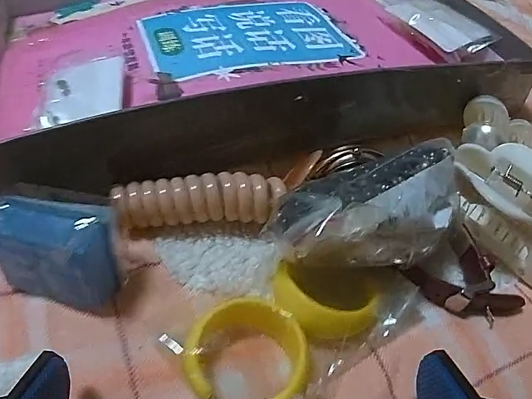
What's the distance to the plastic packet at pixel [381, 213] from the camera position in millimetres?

120 mm

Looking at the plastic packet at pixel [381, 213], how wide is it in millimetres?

31 mm

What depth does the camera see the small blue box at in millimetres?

119 mm

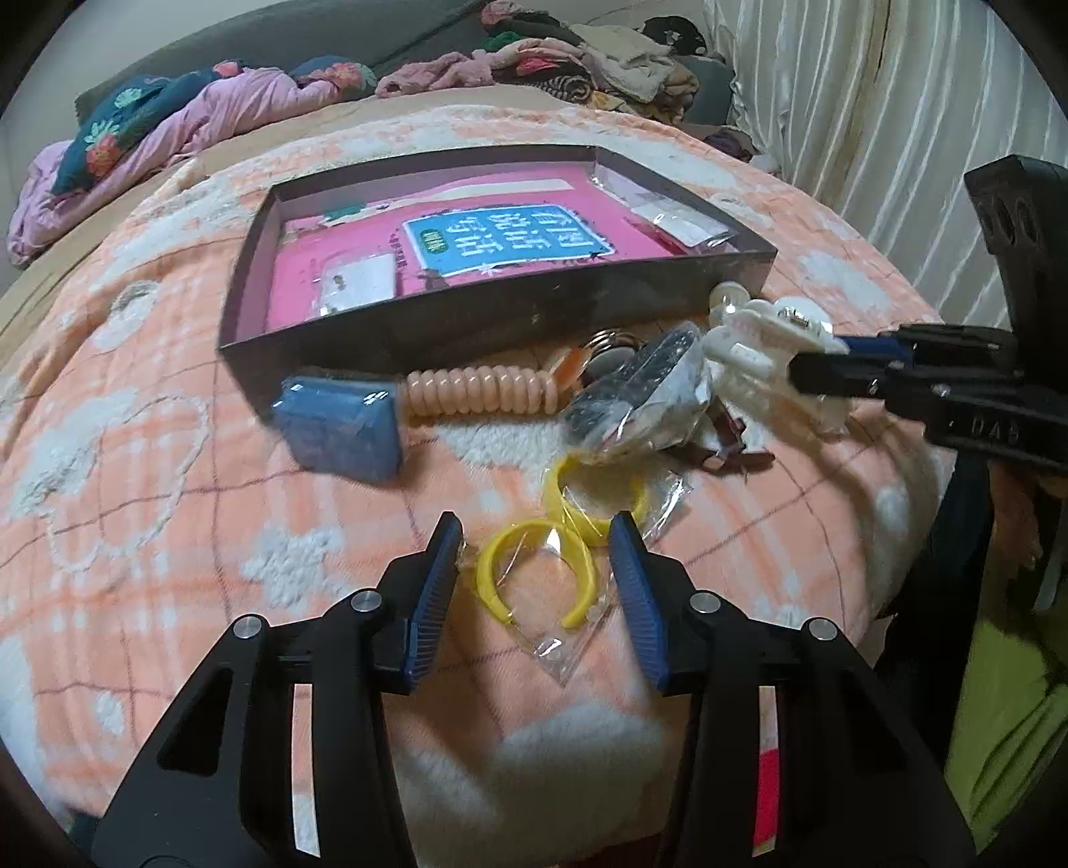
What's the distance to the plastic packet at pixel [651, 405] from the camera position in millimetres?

131 mm

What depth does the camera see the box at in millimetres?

257 mm

